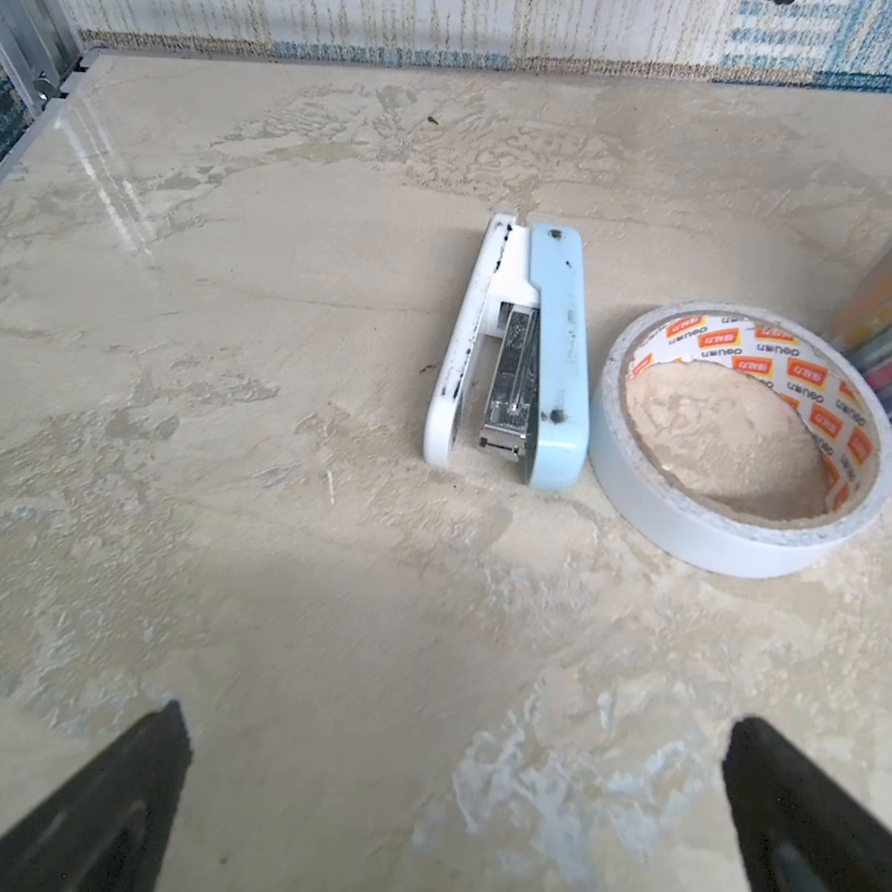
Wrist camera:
- left or right the stapler at (508, 351): right
- measured depth of the stapler at (508, 351): 18.7 centimetres
